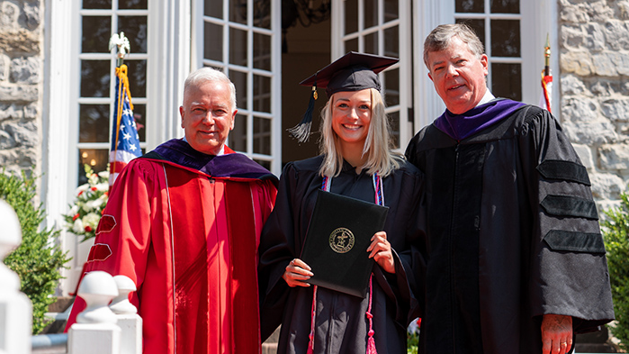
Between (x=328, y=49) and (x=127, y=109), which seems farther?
(x=328, y=49)

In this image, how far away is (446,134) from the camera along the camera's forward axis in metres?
3.47

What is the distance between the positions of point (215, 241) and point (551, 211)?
1.55 metres

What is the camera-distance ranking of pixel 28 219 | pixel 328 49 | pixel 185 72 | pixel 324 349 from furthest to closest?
1. pixel 328 49
2. pixel 185 72
3. pixel 28 219
4. pixel 324 349

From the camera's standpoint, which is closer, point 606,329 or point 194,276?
point 194,276

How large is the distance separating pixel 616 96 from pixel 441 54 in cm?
345

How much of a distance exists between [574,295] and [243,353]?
1513mm

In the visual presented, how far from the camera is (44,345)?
1845 mm

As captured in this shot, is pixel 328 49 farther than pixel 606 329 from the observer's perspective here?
Yes

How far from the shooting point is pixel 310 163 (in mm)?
3531

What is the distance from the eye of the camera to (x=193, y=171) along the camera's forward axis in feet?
11.6

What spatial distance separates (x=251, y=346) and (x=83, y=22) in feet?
13.5

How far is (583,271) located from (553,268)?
0.49 feet

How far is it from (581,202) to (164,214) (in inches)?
75.1

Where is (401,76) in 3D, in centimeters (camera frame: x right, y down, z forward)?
(79, -91, 654)

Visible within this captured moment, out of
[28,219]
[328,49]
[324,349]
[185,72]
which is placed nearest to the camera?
[324,349]

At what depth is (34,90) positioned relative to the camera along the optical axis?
5990 mm

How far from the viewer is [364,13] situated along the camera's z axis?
22.7 feet

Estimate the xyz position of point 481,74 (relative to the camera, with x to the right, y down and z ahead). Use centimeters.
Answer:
(80, -49, 347)

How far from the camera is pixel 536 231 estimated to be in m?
3.07

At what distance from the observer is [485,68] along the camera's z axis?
139 inches

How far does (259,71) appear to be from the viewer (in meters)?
6.91

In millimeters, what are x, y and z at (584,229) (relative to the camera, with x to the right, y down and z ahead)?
(1156, 224, 3089)
